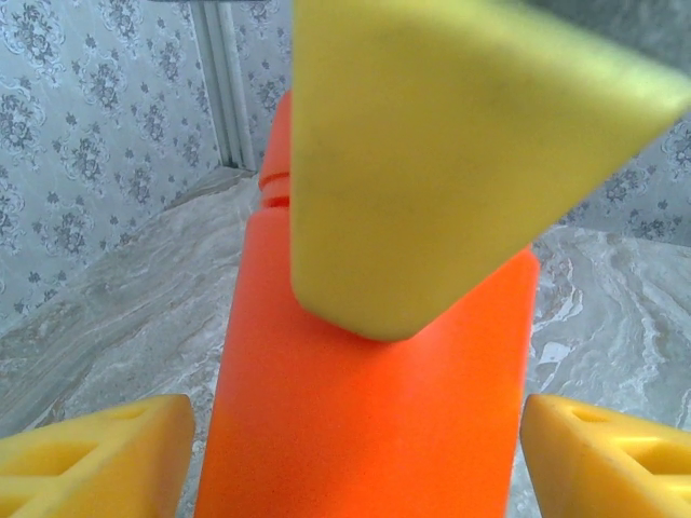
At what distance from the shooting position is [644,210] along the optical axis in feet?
1.882

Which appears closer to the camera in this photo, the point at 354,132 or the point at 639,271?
the point at 354,132

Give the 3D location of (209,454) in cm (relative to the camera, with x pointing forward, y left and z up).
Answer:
(6.4, 2.1, -3.0)

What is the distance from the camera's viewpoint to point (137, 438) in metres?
0.071

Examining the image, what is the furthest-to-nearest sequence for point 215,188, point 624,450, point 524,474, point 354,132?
point 215,188
point 524,474
point 624,450
point 354,132

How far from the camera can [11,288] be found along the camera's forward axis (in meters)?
0.426

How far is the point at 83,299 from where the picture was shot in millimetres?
443

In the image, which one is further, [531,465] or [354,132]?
[531,465]

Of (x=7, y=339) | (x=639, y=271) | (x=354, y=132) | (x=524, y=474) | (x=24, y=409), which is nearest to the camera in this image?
(x=354, y=132)

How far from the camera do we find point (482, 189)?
36 mm

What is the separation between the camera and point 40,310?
43.0 cm

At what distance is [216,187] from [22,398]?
0.368m

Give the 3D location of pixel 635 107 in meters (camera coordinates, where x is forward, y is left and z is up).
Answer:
(0.029, -0.020, 0.010)

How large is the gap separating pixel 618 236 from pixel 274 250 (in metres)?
0.587

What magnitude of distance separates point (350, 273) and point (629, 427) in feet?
0.192

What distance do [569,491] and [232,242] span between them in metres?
0.489

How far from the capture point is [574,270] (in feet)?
1.571

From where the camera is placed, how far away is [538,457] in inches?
3.22

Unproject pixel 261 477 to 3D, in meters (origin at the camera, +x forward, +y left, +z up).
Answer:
(0.057, 0.012, -0.029)

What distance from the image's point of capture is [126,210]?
0.551 meters

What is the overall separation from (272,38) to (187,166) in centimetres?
22.8

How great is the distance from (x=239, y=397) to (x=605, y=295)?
18.95 inches
